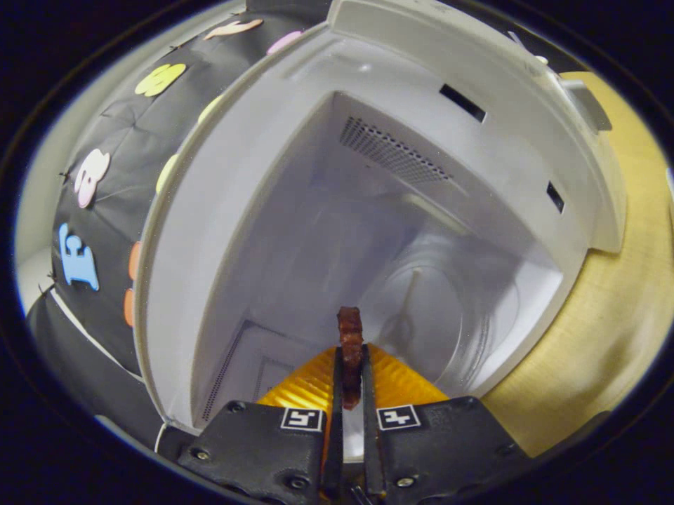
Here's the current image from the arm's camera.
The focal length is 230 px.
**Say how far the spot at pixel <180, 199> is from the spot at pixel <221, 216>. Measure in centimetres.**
Roughly 1.7 cm in a straight line.

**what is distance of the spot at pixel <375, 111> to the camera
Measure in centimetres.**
About 7.1 cm.

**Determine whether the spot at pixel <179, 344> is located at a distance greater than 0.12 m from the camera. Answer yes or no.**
No

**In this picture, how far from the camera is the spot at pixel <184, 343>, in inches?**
The depth is 2.9 in.

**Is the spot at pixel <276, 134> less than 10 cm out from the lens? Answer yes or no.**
Yes

